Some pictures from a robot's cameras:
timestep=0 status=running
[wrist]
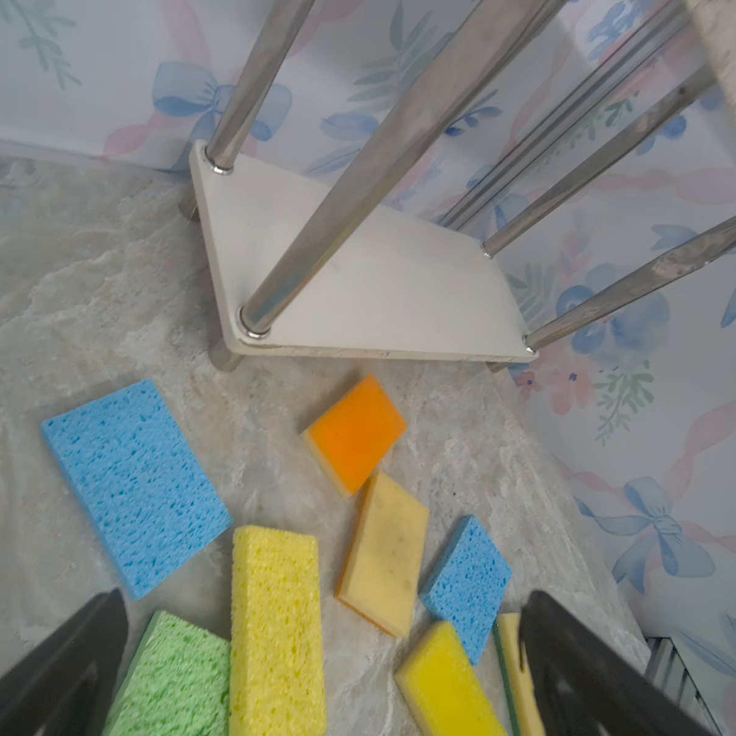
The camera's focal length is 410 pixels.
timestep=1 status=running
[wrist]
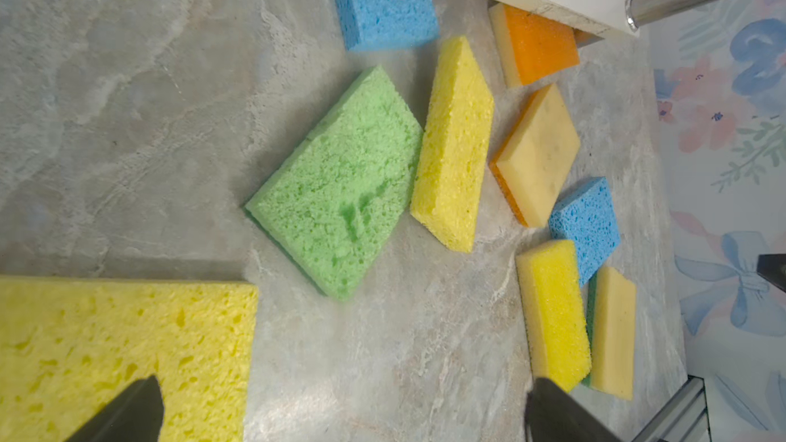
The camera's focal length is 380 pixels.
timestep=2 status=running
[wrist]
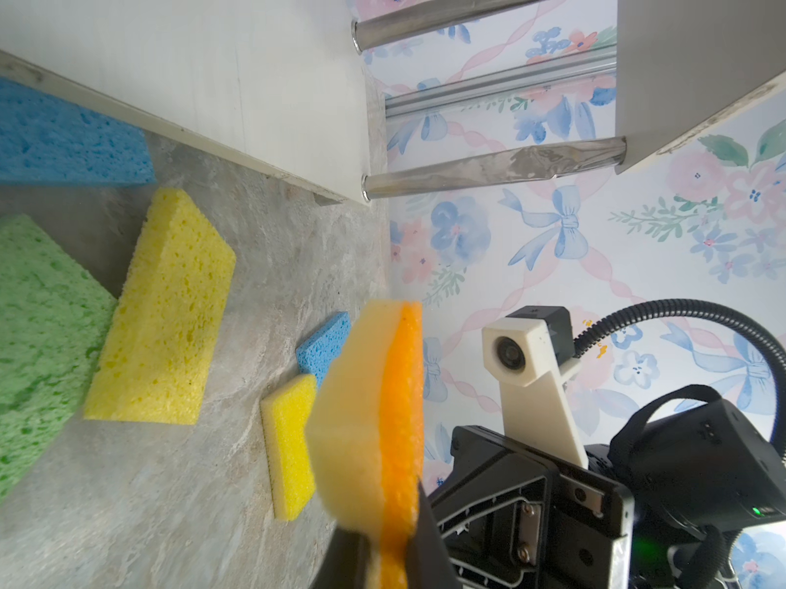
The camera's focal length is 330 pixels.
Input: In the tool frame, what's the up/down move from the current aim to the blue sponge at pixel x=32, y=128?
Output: up 3.4 in
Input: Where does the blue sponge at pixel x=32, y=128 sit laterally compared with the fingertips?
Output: left 6.0 in
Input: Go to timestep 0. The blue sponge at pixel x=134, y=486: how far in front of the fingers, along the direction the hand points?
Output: 6.2 in
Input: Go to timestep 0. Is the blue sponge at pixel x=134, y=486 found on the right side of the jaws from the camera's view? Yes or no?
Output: no
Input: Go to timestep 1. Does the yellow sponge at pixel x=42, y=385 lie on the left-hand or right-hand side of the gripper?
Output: left
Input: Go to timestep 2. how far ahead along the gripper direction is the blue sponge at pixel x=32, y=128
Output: 4.1 in
